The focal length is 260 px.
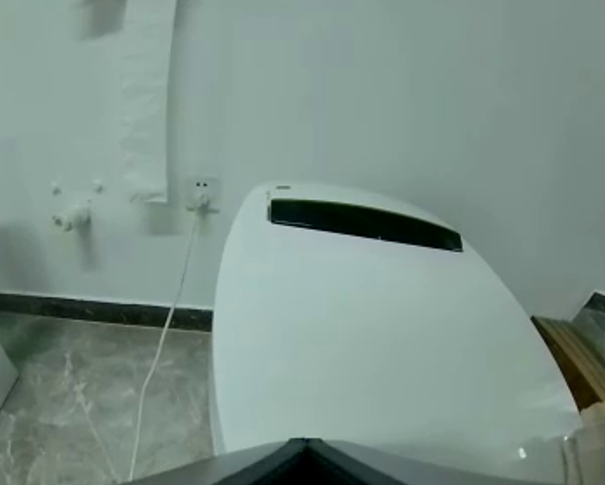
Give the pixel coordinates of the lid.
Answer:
(353, 345)

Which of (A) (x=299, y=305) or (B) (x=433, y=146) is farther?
(B) (x=433, y=146)

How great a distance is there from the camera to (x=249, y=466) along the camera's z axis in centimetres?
6.6

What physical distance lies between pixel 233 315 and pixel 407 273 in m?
0.203

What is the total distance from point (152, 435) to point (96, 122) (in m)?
0.751

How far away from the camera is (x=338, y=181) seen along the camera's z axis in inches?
24.29

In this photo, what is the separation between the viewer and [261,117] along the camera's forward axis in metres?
0.558

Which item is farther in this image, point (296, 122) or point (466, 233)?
point (466, 233)

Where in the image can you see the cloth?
(598, 440)

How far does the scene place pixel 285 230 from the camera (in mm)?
317

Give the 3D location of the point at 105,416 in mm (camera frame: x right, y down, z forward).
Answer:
(-511, 406, 469)

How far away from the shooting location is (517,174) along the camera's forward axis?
2.016 feet

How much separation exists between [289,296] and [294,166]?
432 mm

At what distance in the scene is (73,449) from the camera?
0.373 m

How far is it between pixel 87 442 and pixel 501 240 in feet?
4.111

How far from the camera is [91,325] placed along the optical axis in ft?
2.330

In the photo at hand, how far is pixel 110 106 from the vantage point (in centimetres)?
51.2

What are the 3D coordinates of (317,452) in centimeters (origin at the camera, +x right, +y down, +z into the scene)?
(0.6, 7.8, 7.7)
